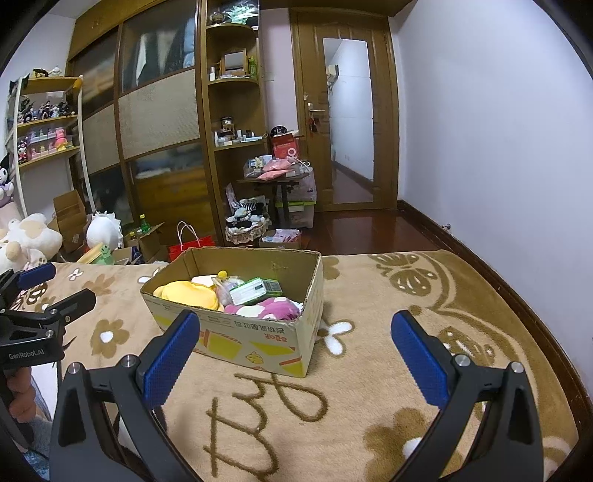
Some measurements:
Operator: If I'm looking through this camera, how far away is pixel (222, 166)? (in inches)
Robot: 54.2
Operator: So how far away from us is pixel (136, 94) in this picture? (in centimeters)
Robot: 100.3
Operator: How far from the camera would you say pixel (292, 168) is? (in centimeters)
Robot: 122.7
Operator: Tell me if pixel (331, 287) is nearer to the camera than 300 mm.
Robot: no
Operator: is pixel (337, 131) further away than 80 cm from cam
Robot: yes
